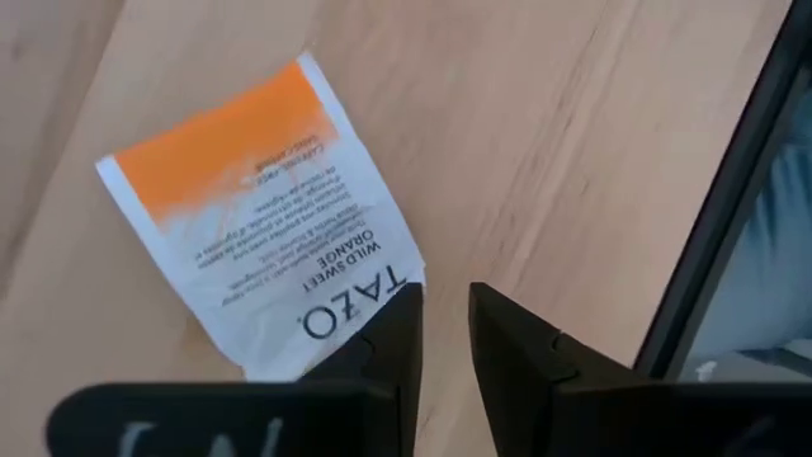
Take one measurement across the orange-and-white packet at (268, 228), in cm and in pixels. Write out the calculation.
Real size ~ 6.8 cm
Endpoints: (171, 284), (375, 167)
Apparent size = sqrt((375 - 171)**2 + (284 - 167)**2) = 235 px
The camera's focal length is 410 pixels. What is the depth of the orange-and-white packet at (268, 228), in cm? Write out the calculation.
Depth = focal length * real size / apparent size = 410 * 6.8 / 235 = 11.9 cm
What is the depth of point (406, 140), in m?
0.131
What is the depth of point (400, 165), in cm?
13.2
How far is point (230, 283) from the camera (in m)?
0.119
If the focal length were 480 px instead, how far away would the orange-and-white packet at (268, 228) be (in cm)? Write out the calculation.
Depth = focal length * real size / apparent size = 480 * 6.8 / 235 = 13.9 cm
